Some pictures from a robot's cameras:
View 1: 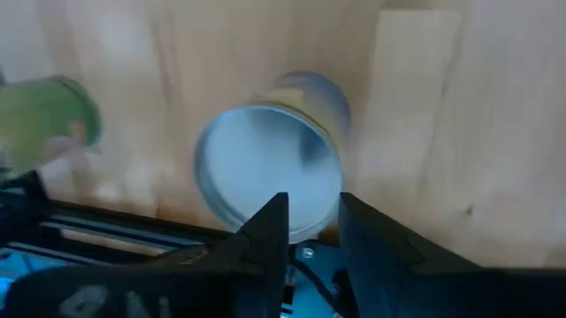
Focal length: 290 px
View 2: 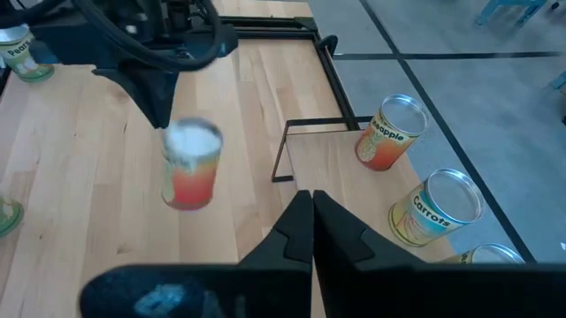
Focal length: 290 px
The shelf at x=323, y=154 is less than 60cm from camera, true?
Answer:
Yes.
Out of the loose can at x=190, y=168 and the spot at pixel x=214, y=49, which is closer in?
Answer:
The spot at pixel x=214, y=49, I think.
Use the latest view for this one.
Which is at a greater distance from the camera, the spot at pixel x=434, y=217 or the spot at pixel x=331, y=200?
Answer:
Looks like the spot at pixel x=434, y=217.
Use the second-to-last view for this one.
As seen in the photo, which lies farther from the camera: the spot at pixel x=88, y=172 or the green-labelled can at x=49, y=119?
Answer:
It would be the spot at pixel x=88, y=172.
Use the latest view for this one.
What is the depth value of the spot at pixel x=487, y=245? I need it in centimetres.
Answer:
Its depth is about 29.4cm.
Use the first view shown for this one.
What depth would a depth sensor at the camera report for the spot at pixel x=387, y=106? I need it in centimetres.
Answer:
It's roughly 19.2cm from the lens.
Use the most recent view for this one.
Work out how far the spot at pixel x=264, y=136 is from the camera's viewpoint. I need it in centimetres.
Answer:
Looks like 62.6cm.
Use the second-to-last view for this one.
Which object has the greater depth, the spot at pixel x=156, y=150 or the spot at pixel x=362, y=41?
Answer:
The spot at pixel x=156, y=150 is farther.
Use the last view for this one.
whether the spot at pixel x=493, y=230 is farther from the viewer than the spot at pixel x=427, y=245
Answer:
Yes.
